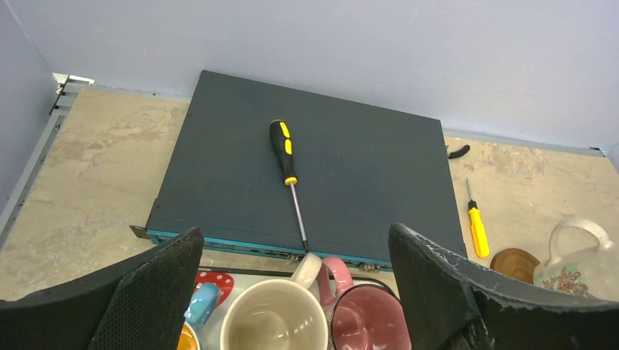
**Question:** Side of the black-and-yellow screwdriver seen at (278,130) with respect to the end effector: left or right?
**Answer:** left

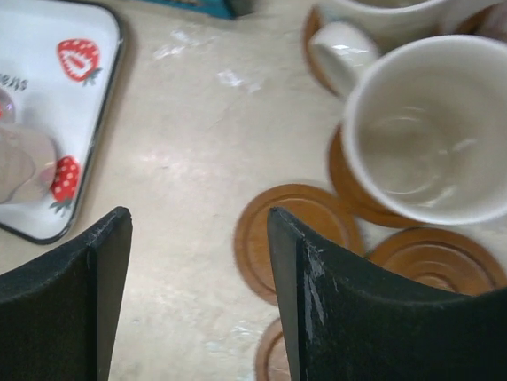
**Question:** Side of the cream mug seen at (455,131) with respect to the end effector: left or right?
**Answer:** right

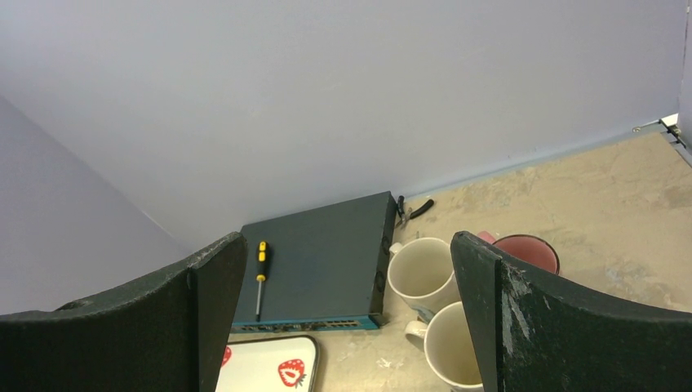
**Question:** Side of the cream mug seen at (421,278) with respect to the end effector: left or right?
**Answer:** right

